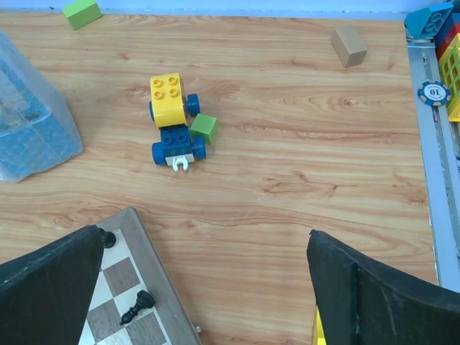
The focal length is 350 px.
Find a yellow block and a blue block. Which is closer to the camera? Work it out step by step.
Yellow block: at (166, 83), depth ≈ 36.8 cm
Blue block: at (424, 20), depth ≈ 47.7 cm
Compare the depths: 36.8 < 47.7
Closer to the camera: yellow block
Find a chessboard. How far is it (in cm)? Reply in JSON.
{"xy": [159, 334], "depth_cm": 32.2}
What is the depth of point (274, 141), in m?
0.428
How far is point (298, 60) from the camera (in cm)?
47.9
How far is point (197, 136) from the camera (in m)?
0.408
